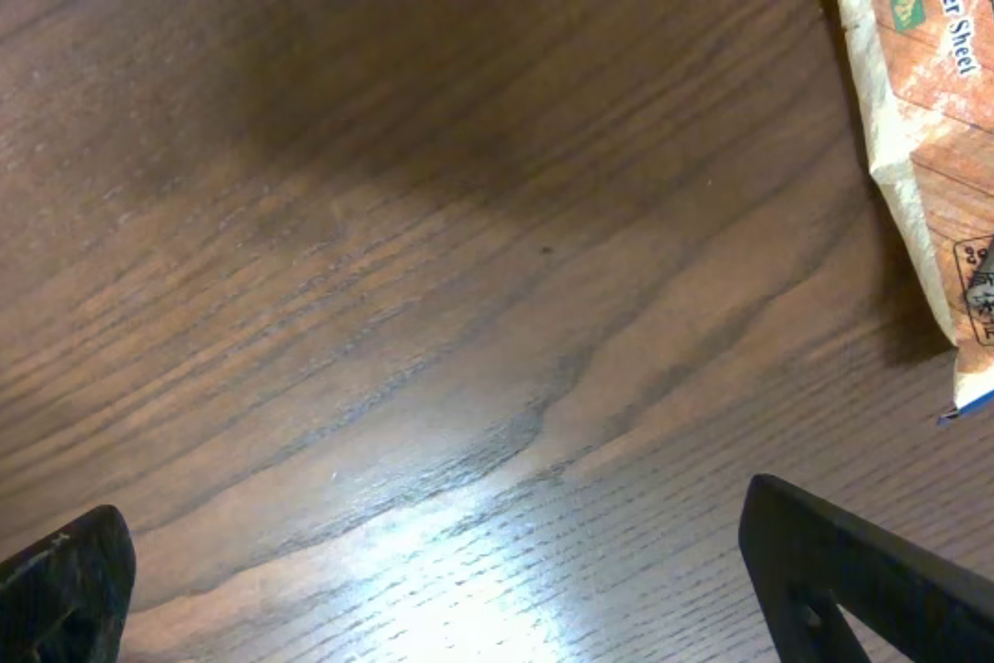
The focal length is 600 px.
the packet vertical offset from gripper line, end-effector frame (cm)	7.4 up
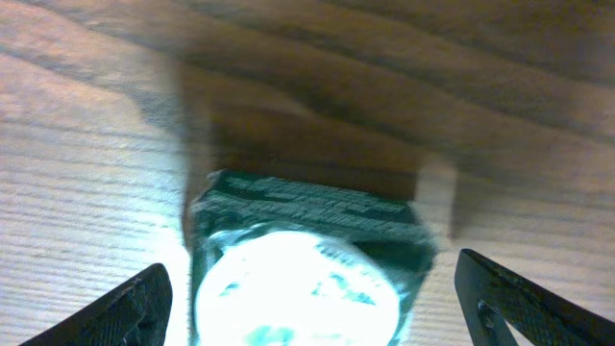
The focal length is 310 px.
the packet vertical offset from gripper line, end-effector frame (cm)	2.1 up
